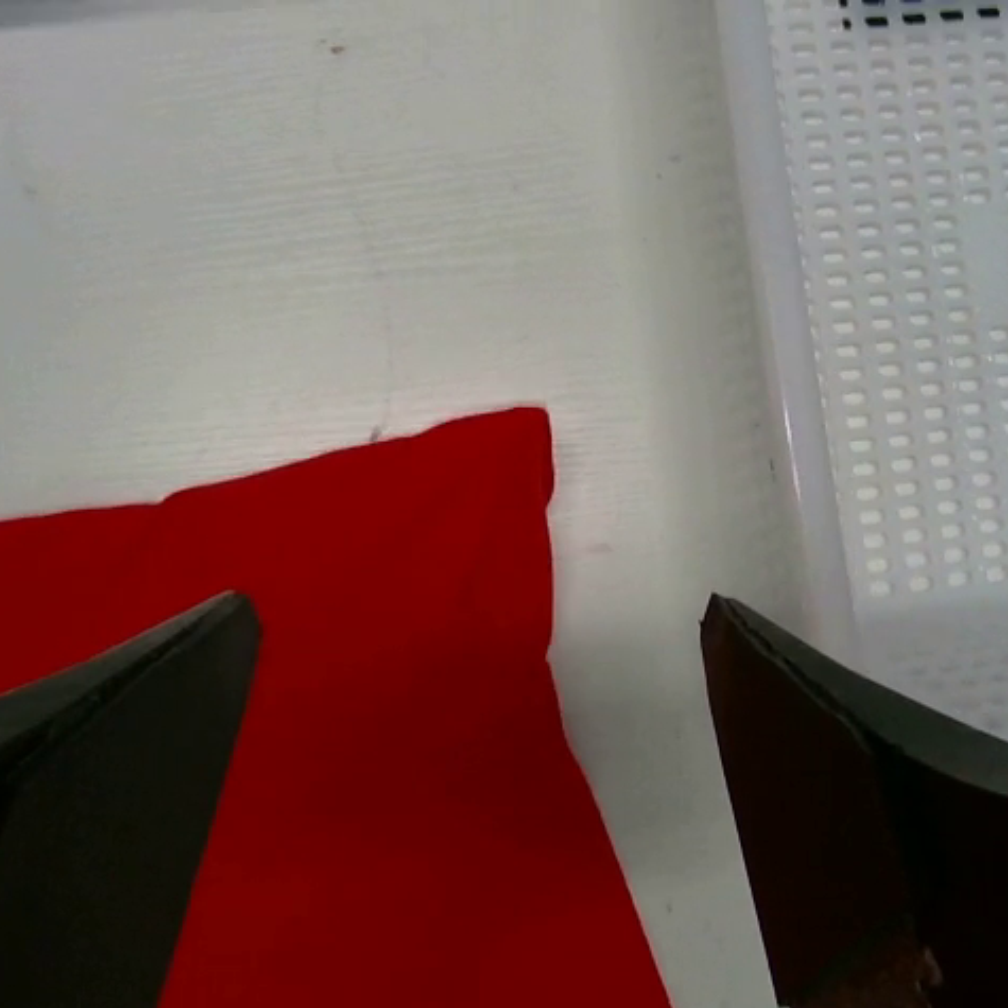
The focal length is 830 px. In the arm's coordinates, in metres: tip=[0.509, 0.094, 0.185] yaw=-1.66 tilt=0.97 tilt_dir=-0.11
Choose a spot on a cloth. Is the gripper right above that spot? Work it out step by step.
Cloth: pixel (412, 860)
Going straight down, the gripper lands at: (484, 601)
Gap right in the image ≈ -0.025 m
Gap up in the image ≈ -0.096 m
Image right, in the arm's axes = (cos(yaw), sin(yaw)) = (cos(-1.66), sin(-1.66)) = (-0.089, -0.996)
Image up, in the arm's axes = (-sin(yaw), cos(yaw)) = (0.996, -0.089)
Move = gap right * image right + gap up * image up = -0.025 * (-0.089, -0.996) + (-0.096) * (0.996, -0.089) = (-0.093, 0.033) m
New position = tip + move = (0.509, 0.094) + (-0.093, 0.033) = (0.416, 0.127) m
Distance to move = sqrt((-0.093)^2 + 0.033^2) = 0.099 m
Lined up (within 0.02 m)? 0.099 >= 0.02, so no
